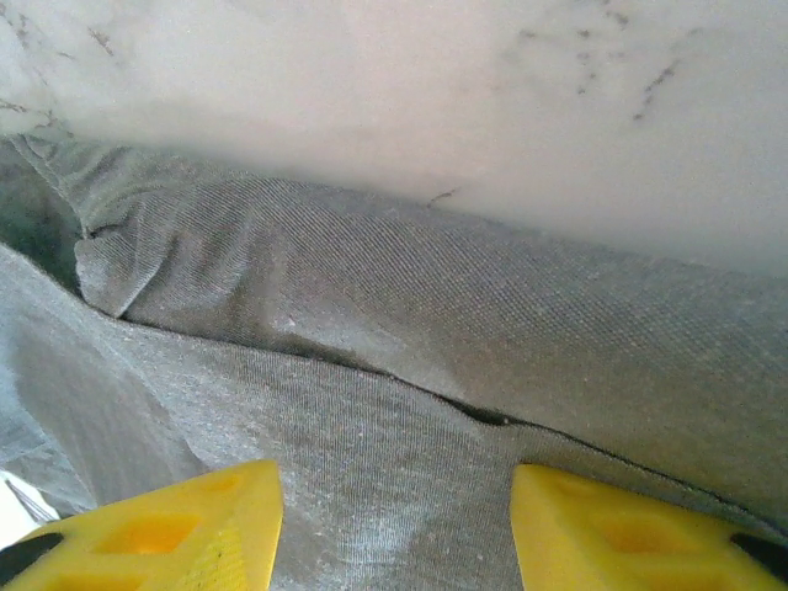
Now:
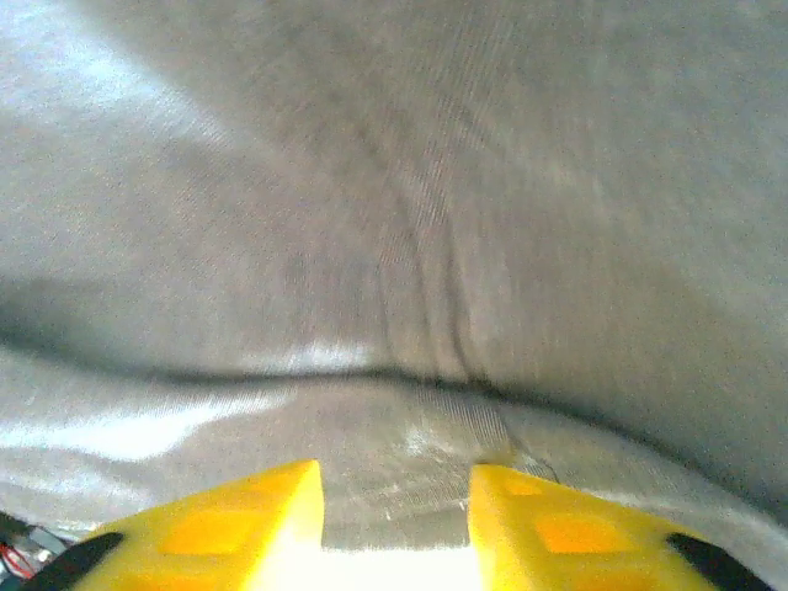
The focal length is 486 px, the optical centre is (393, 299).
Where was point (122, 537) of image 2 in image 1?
on the gripper
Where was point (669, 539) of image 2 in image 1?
on the gripper
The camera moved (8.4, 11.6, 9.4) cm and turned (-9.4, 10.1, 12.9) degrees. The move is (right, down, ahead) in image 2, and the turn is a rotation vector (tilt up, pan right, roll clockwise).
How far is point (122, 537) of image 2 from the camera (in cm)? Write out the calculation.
Match in image 1: it moves with the camera, so can't triangulate
Depth ≈ 6.3 cm
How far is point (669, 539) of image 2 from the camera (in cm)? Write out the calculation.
Match in image 1: it moves with the camera, so can't triangulate
Depth ≈ 6.2 cm
